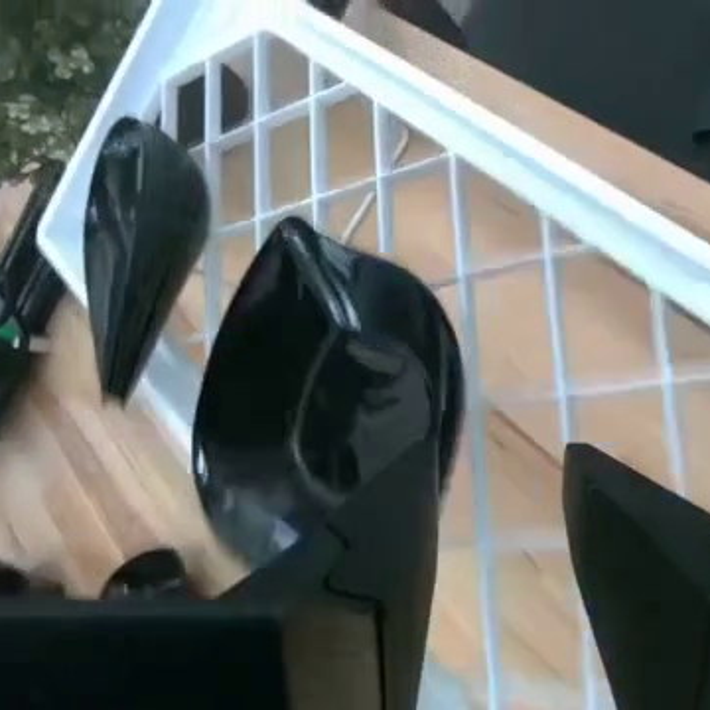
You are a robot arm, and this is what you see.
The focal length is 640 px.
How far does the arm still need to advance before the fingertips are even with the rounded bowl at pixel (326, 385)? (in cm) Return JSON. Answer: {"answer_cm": 5.6}
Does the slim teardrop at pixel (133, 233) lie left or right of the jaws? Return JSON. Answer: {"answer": "left"}
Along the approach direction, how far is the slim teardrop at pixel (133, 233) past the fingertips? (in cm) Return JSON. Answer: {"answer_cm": 10.9}
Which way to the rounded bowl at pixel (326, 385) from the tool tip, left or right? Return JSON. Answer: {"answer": "left"}
